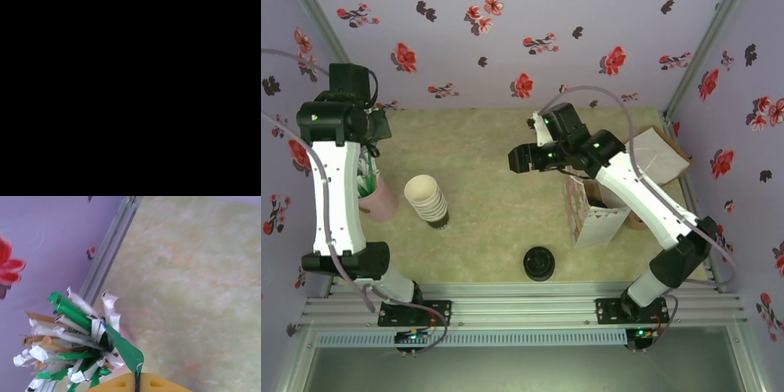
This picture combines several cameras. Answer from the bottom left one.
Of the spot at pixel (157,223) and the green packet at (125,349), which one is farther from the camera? the spot at pixel (157,223)
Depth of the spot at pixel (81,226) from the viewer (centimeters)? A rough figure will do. 49 cm
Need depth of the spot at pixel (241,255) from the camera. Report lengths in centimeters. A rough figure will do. 49 cm
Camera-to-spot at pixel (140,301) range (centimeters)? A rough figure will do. 49 cm
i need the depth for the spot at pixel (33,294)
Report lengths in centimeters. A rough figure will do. 41 cm
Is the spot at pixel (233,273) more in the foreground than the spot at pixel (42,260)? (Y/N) N
